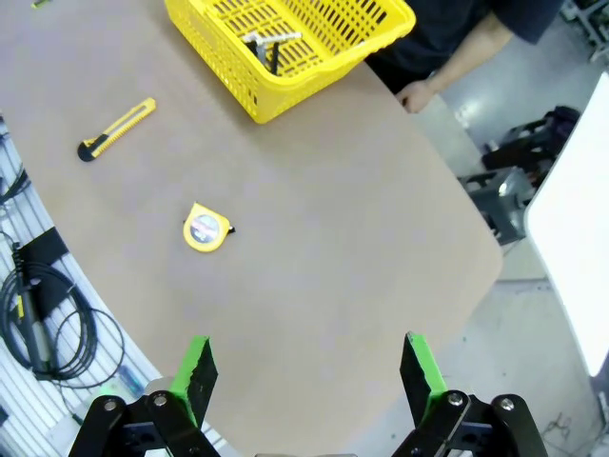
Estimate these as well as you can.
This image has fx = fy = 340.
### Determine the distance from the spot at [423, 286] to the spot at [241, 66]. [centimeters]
approx. 43.9 cm

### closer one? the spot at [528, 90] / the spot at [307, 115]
the spot at [307, 115]

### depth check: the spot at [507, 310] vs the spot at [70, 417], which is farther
the spot at [507, 310]

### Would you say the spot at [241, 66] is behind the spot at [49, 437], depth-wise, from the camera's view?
no

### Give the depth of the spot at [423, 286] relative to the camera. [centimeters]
approx. 55.9 cm

